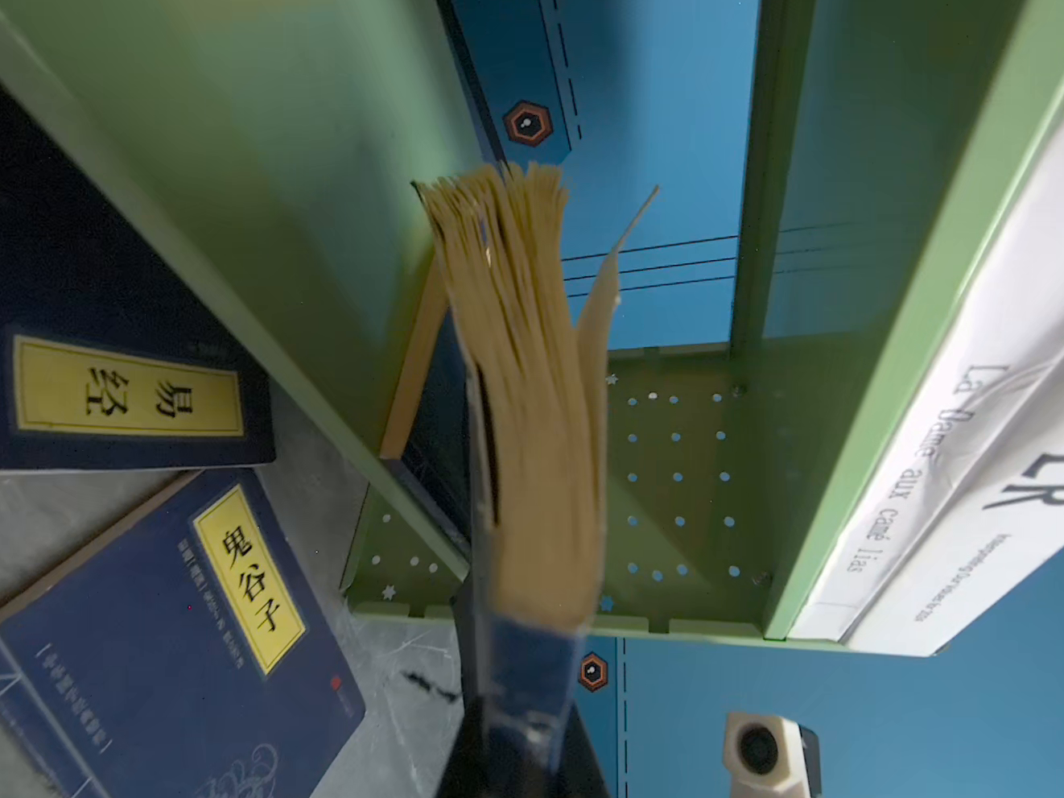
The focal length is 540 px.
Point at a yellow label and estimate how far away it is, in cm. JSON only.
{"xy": [82, 389], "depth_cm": 20.2}
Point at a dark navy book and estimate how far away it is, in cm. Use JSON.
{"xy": [162, 674], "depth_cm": 23.2}
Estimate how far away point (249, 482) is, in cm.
28.1
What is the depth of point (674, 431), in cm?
37.9
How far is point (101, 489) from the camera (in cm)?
21.9
